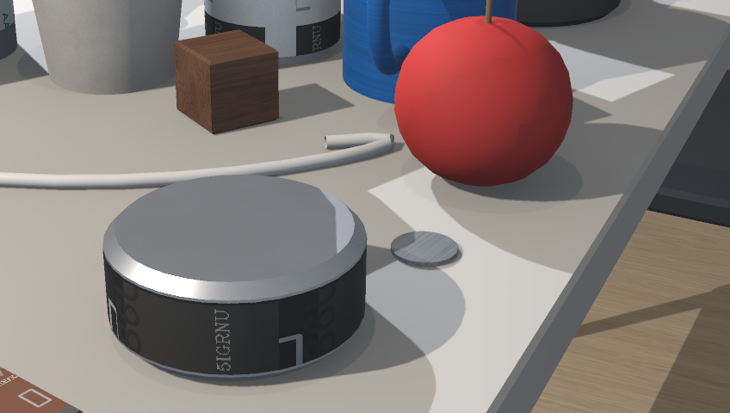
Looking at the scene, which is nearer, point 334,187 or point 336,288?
point 336,288

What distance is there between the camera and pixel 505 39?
496 millimetres

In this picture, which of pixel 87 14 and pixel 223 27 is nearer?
pixel 87 14

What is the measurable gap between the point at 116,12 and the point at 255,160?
10.7cm

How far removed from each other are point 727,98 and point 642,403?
0.463 metres

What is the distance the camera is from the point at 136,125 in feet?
1.898

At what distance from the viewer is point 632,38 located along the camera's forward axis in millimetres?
706

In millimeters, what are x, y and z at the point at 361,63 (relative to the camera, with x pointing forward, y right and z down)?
(612, -1, -69)

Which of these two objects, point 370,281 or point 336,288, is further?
point 370,281

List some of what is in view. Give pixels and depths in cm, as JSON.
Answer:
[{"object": "cube", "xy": [226, 81], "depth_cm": 56.3}]

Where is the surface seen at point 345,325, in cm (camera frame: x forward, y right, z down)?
(40.4, -0.6, 3.8)

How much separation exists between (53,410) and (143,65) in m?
0.291

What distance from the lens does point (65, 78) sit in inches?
24.15

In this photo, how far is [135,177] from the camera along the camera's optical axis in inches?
20.30

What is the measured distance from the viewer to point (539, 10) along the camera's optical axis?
71.2 cm

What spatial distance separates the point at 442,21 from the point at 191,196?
0.199 m

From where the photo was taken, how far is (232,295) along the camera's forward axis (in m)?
0.378

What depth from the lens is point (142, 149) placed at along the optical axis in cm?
55.4
